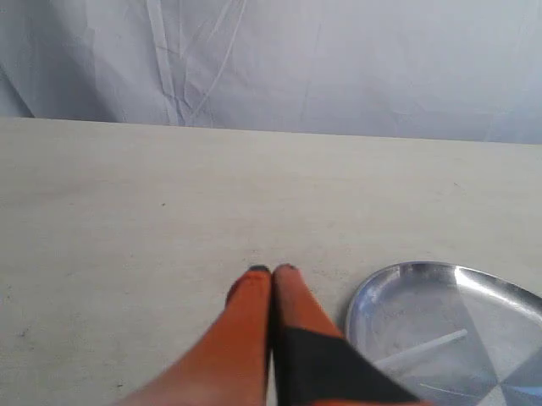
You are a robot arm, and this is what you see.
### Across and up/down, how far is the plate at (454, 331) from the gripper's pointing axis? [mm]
right by 163 millimetres / down by 184 millimetres

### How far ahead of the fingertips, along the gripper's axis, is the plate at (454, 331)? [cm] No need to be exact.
20 centimetres

